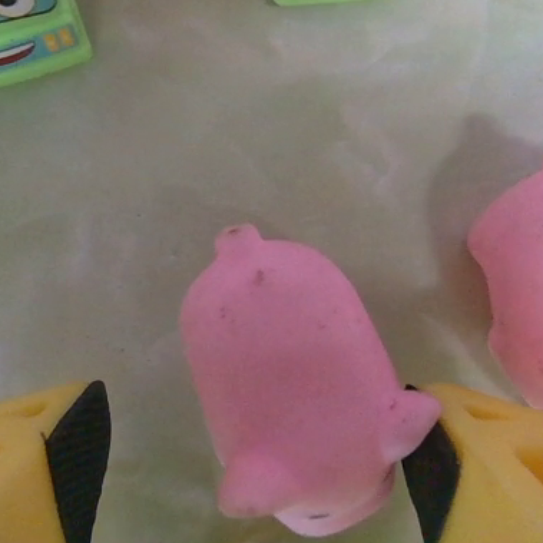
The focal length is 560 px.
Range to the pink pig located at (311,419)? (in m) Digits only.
0.078
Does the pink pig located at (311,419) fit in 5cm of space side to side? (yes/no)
yes
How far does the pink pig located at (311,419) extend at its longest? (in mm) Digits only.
44
